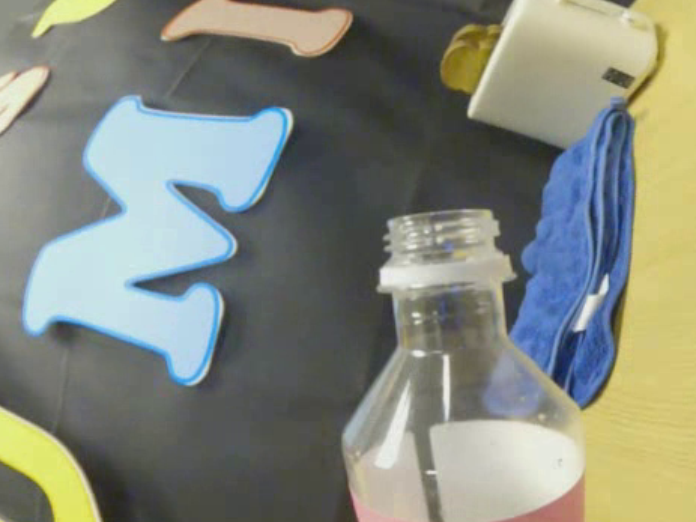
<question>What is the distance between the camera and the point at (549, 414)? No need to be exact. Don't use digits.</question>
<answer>nine centimetres</answer>
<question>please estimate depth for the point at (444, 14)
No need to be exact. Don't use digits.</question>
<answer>sixty-eight centimetres</answer>
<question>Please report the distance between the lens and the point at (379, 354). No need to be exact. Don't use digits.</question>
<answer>fifty-two centimetres</answer>
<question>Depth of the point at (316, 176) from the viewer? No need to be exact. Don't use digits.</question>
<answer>sixty centimetres</answer>
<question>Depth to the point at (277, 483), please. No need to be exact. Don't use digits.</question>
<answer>forty-eight centimetres</answer>
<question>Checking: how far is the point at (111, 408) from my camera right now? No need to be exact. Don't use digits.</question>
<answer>fifty-two centimetres</answer>
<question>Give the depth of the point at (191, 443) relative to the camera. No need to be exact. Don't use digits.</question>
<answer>fifty centimetres</answer>
